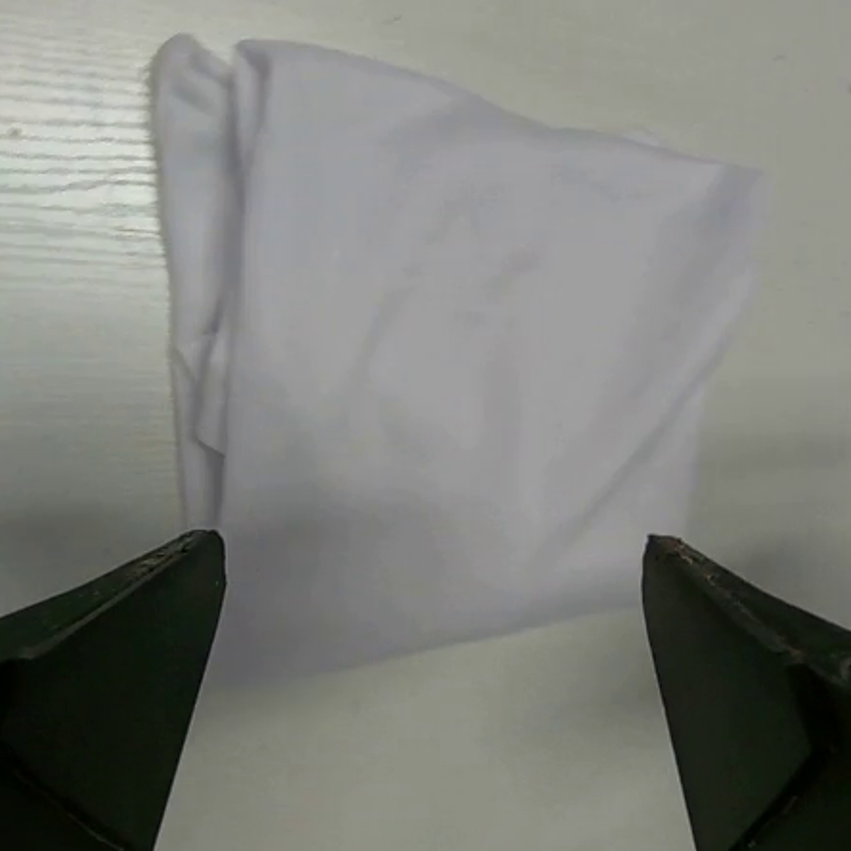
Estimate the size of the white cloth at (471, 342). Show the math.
Actual size ≈ 22.5 cm
Edge pixels: (451, 86), (494, 634)
Size in the image = sqrt((494 - 451)^2 + (634 - 86)^2) = 550 px
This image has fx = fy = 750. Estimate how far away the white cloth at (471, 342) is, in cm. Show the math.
Depth = focal length * actual size / size in the image = 750 * 22.5 / 550 = 30.7 cm
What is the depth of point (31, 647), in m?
0.09
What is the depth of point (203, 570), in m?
0.14
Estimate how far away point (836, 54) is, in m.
0.36
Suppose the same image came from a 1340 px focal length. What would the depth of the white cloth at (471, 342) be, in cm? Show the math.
Depth = focal length * actual size / size in the image = 1340 * 22.5 / 550 = 54.8 cm
